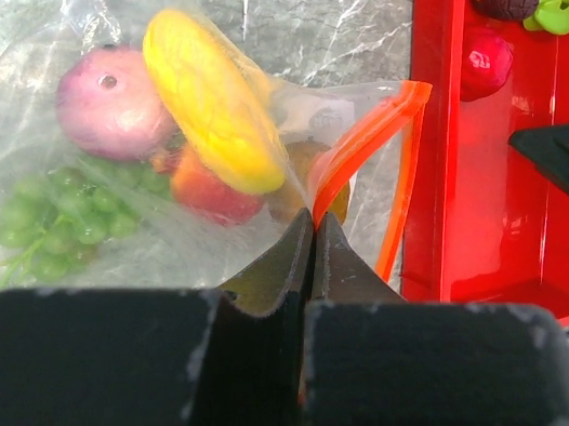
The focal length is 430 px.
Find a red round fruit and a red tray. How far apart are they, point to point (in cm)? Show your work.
Red round fruit: pixel (486, 68), depth ≈ 40.1 cm
Red tray: pixel (493, 236), depth ≈ 53.2 cm
Difference across the image ≈ 18.9 cm
Depth difference = 53.2 − 40.1 = 13.1 cm
Distance = √(difference across the image² + depth difference²) = √(18.9² + 13.1²) = 23.0 cm
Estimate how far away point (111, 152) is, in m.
0.265
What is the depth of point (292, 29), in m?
0.371
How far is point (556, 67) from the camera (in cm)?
56.8
